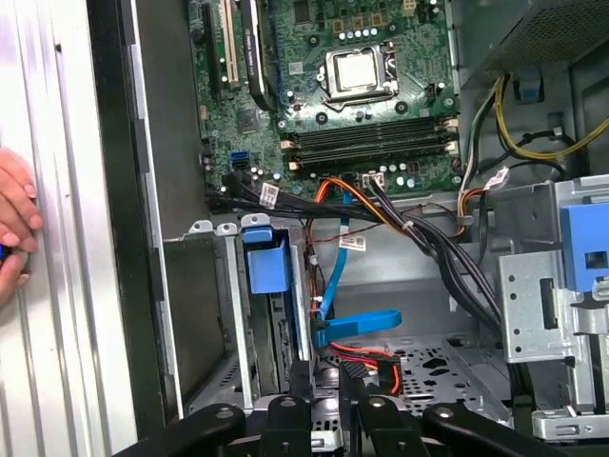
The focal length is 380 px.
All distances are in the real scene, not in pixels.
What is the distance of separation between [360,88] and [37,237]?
0.381 m

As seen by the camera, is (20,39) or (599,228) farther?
(20,39)

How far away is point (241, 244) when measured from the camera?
23.5cm

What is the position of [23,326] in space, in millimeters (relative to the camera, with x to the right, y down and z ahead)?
(-316, 104, 421)

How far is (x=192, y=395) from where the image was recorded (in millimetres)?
269

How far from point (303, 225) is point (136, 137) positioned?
0.150 metres

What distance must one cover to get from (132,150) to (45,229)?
27.7 centimetres

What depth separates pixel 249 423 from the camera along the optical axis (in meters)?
0.111

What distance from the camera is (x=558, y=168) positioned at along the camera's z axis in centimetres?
29.8

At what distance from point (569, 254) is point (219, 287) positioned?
0.298 metres

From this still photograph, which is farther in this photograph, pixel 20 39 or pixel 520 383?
pixel 20 39

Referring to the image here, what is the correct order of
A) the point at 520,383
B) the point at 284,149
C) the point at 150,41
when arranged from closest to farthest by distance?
the point at 520,383, the point at 150,41, the point at 284,149

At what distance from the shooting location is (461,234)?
0.322 metres

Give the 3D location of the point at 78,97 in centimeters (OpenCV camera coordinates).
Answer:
(-24.6, -14.9, 40.9)

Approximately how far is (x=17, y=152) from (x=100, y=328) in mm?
216

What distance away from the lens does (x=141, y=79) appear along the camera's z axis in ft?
0.725

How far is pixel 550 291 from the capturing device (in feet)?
0.679

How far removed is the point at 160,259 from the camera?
0.735ft

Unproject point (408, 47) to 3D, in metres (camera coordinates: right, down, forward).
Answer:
(0.099, -0.176, 0.352)

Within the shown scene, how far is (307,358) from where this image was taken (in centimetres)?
23.7

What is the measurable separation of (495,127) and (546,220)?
0.166 meters

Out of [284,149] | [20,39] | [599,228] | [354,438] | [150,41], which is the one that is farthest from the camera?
[20,39]

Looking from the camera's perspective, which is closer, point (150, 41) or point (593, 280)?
point (593, 280)
